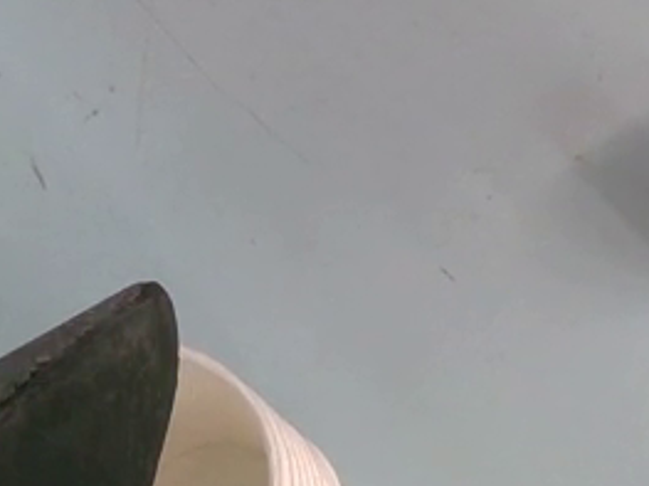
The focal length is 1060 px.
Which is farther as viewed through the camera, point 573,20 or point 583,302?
point 573,20

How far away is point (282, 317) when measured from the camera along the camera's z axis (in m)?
0.60

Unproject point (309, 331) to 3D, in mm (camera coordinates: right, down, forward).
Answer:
(-6, 48, 593)

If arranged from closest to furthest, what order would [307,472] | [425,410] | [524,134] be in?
[307,472] → [425,410] → [524,134]

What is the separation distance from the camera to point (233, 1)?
685 millimetres

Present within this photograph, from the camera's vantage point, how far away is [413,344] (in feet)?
1.91

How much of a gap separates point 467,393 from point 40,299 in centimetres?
24.4

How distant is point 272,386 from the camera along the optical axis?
0.58 m

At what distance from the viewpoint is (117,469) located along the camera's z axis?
132 mm

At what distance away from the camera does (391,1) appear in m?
0.67

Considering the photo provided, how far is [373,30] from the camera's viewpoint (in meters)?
0.66

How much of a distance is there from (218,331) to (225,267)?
0.123ft

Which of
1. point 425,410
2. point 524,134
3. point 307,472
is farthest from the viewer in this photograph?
point 524,134

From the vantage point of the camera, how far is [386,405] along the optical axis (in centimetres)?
57.0

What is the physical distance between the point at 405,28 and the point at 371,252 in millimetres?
151

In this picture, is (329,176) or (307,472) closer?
(307,472)

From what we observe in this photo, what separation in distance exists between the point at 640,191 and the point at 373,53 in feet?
0.61

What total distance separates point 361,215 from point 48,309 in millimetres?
180

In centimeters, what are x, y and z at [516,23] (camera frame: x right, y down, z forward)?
(12.1, -13.8, 64.8)

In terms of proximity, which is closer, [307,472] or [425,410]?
[307,472]

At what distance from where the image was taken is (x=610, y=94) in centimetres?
62.0

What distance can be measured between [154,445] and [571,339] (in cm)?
44.9

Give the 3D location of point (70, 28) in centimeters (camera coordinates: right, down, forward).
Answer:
(-15.7, -13.7, 69.5)
